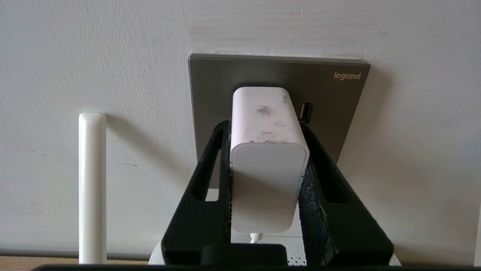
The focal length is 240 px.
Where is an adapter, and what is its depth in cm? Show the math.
Pixel: (268, 150)
Endpoints: (230, 159), (307, 162)
Apparent size = sqrt((307 - 230)**2 + (162 - 159)**2) = 77 px
Real size ~ 3.0 cm
Distance = focal length * real size / apparent size = 240 * 3.0 / 77 = 9.4 cm
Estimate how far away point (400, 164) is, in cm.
15.9
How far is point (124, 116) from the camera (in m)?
0.149
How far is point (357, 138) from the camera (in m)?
0.149
